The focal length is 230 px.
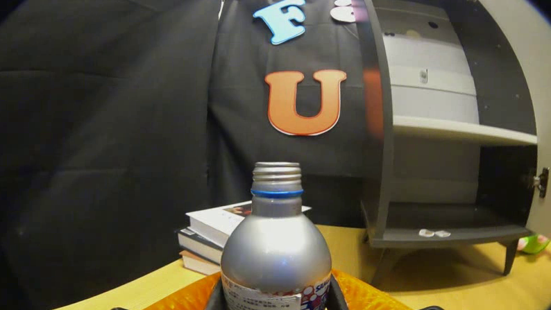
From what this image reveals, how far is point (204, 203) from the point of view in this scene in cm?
84.3

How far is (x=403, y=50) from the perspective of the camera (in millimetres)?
526

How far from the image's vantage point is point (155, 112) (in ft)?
2.381

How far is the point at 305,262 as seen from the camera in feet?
0.300

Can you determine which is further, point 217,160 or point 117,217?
point 217,160

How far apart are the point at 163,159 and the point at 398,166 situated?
0.763 meters

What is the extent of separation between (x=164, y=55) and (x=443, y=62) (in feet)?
3.277

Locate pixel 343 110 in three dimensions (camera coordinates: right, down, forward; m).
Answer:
(0.240, -0.183, 0.749)

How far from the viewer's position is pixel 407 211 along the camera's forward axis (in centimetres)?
41.7

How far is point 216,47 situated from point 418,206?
1.053m

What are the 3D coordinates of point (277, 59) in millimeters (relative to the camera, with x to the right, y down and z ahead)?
(7, -461, 861)

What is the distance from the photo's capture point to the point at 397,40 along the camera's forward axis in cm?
53.0

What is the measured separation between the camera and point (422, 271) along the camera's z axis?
0.336m

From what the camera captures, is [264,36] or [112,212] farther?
[264,36]

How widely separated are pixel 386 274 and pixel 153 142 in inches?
32.22

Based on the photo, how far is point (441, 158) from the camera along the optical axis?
0.470m

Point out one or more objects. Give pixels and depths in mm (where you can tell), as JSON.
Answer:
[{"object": "silver bottle", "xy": [276, 282], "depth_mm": 84}, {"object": "cabinet", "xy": [451, 130], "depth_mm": 256}, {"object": "wooden worktop", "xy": [464, 282]}]

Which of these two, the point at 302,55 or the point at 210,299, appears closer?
the point at 210,299
